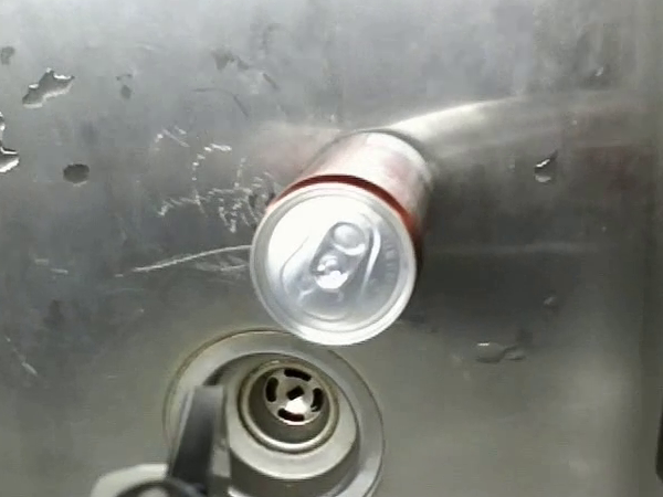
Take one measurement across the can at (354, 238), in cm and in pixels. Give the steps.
Real size ≈ 5.0 cm
Endpoints: (261, 222), (418, 249)
Size in pixels = √((418 − 261)² + (249 − 222)²) = 159 px
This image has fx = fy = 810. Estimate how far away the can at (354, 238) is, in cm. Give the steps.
Depth = focal length × real size ÷ size in pixels = 810 × 5.0 ÷ 159 = 25.5 cm
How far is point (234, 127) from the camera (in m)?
0.349
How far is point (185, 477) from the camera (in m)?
0.126
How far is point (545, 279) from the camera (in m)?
0.344
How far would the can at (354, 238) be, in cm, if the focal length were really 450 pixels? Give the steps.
Depth = focal length × real size ÷ size in pixels = 450 × 5.0 ÷ 159 = 14.2 cm
